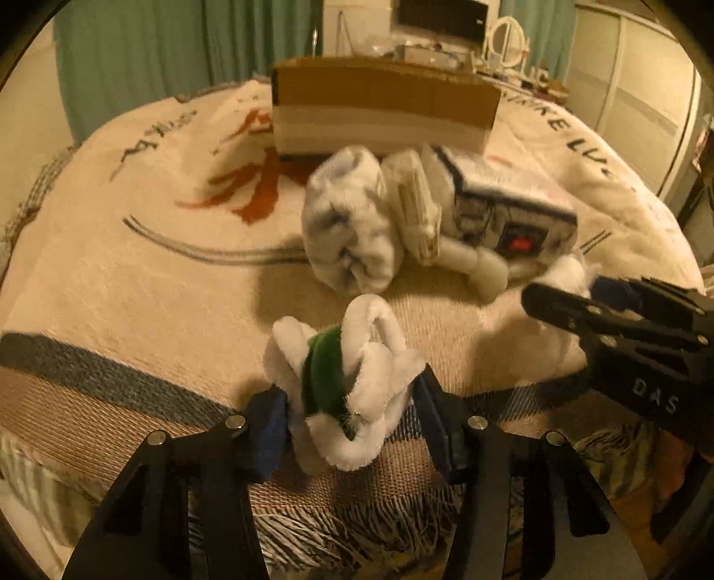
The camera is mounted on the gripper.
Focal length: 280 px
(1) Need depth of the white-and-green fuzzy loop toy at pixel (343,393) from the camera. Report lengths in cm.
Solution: approx. 8.1 cm
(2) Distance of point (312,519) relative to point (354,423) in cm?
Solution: approx. 6.4 cm
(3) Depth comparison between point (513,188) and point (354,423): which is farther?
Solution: point (513,188)
